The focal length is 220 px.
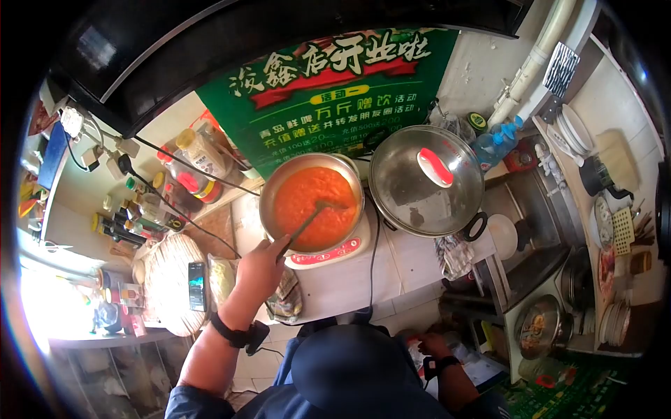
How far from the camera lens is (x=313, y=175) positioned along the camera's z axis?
0.643 m

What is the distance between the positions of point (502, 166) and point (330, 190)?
0.728 metres

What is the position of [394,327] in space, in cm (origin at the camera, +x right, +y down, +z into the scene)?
(34.3, 81.7, 133.3)

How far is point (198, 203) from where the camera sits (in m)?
0.689

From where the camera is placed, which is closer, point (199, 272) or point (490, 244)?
point (199, 272)

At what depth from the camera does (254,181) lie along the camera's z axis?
0.723m

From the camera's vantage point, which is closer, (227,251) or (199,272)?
(199,272)

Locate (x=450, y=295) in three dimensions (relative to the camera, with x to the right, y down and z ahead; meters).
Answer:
(0.665, 0.527, 1.171)

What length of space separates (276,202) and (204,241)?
14.64 inches

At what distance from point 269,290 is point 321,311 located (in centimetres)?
32.7

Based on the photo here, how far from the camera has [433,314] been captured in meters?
1.248

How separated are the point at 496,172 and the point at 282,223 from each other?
0.856 m

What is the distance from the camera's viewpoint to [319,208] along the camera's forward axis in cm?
56.1

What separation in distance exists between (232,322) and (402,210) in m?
0.634

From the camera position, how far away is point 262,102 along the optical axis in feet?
1.314

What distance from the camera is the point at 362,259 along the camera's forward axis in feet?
2.155

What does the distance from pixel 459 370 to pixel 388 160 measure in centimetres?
61.4

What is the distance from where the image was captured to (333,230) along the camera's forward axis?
1.980ft

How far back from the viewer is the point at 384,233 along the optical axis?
681 mm

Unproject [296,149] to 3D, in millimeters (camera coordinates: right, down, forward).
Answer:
(-146, -188, 621)
